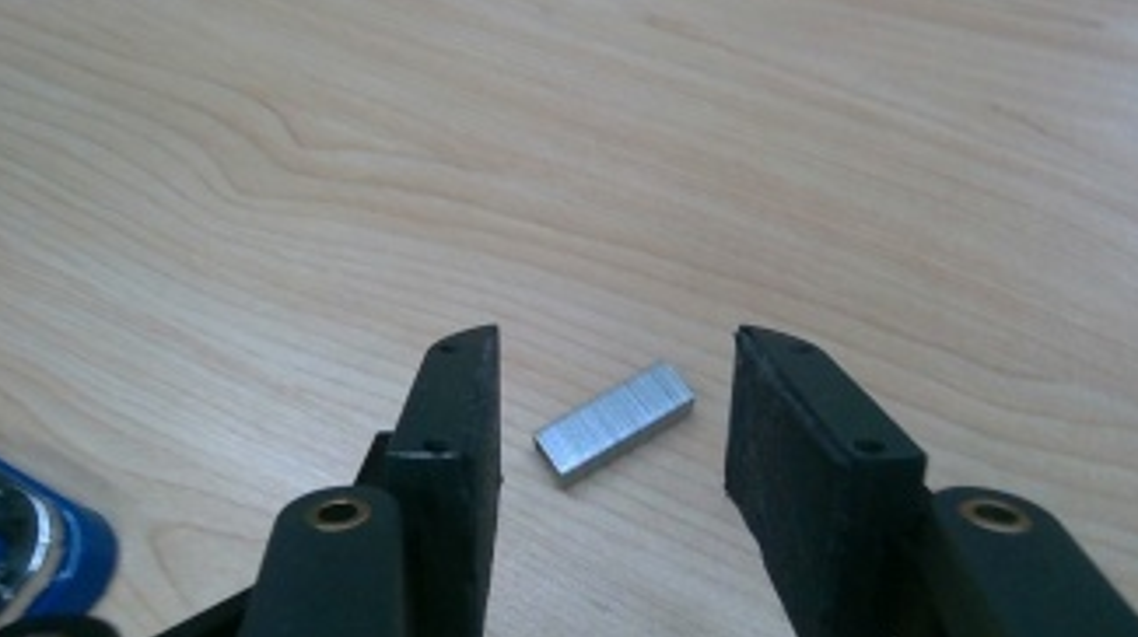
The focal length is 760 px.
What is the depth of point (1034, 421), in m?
0.170
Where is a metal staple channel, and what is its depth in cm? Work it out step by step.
Location: (642, 404)
Endpoints: (551, 460), (680, 382)
Apparent size = √((680 − 551)² + (460 − 382)²) = 151 px
True size ≈ 3.4 cm
Distance = focal length × true size / apparent size = 760 × 3.4 / 151 = 17.1 cm
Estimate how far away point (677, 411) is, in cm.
17.1
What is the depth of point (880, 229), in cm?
20.6
